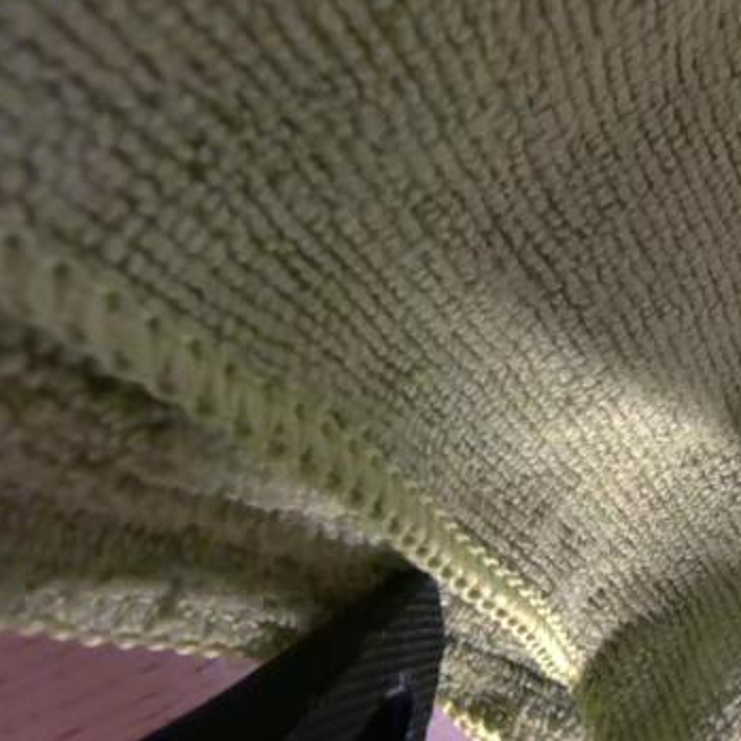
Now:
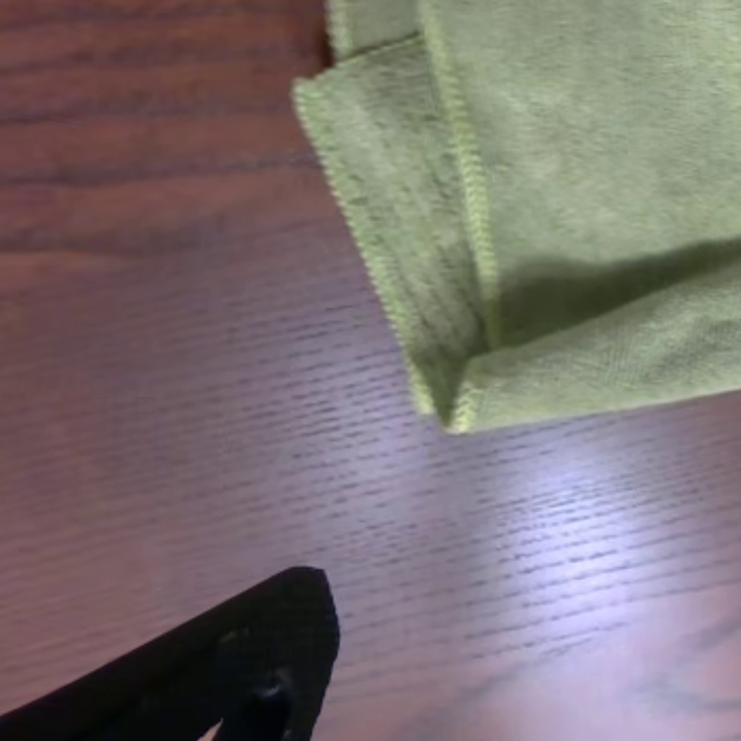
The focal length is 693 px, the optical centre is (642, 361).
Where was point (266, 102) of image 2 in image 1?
out of view
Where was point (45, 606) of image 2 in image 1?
out of view
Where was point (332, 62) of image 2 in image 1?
out of view
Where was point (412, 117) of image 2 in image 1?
out of view
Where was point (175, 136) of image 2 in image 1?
out of view
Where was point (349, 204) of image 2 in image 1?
out of view
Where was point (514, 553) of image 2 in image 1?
out of view
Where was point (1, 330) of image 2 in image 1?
out of view
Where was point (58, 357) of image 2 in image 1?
out of view
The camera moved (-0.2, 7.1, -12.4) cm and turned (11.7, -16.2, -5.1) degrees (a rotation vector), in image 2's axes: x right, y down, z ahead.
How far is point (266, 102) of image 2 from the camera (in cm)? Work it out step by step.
Match in image 1: out of view, so can't triangulate
Depth ≈ 18.3 cm
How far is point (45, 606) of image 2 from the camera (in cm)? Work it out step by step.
Match in image 1: out of view, so can't triangulate
Depth ≈ 22.2 cm
